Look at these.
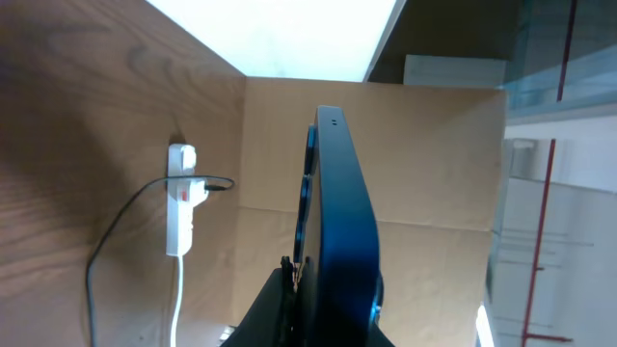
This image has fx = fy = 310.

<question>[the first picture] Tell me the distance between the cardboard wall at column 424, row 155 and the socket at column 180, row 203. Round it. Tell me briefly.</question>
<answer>It comes to 0.68 m.</answer>
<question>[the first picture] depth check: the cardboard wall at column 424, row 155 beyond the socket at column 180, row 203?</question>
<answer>Yes</answer>
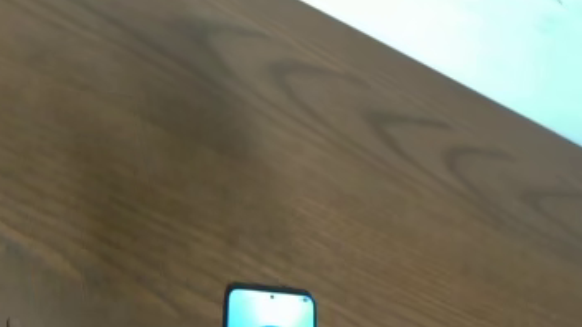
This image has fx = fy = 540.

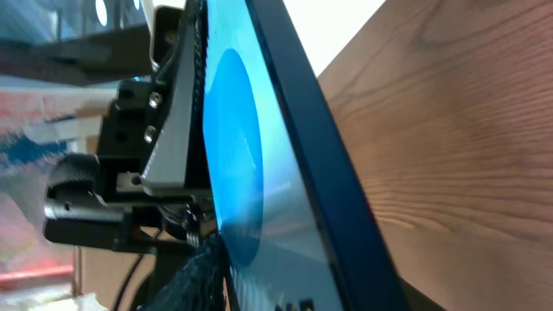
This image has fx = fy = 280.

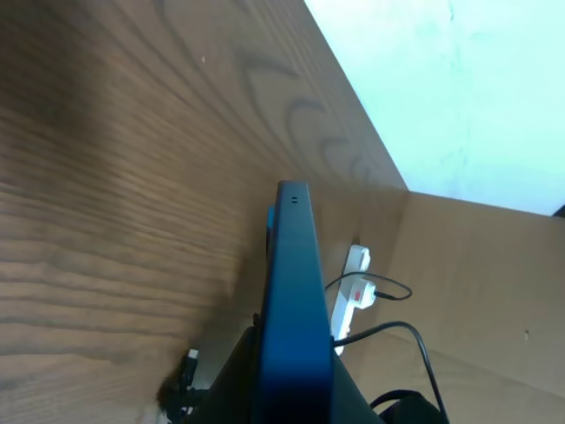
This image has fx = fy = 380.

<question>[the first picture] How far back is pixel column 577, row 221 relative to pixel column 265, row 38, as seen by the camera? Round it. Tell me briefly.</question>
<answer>Estimated 2.34 m.</answer>
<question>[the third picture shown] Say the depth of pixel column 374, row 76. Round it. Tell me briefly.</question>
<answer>0.48 m, roughly.</answer>
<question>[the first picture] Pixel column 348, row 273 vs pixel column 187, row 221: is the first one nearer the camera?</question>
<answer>Yes</answer>
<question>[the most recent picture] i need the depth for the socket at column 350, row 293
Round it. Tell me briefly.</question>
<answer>It's 0.69 m away.</answer>
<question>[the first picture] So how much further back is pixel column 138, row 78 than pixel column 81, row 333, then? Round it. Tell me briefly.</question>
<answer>0.07 m farther.</answer>
